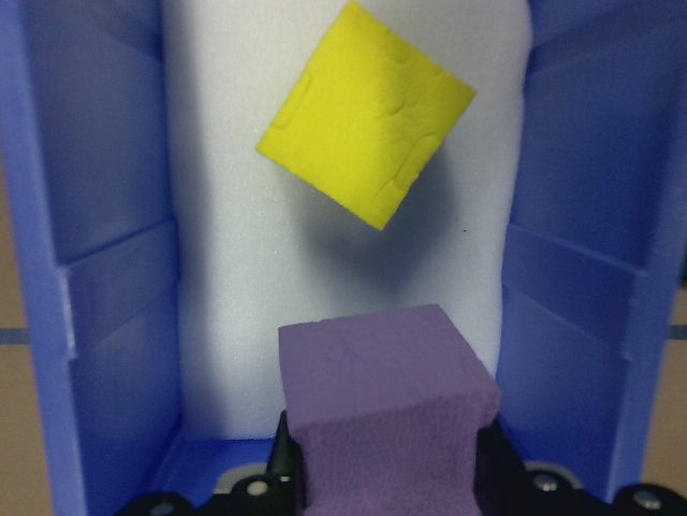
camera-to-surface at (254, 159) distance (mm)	239
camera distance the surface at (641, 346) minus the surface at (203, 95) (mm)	-72
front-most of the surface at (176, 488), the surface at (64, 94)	surface at (64, 94)
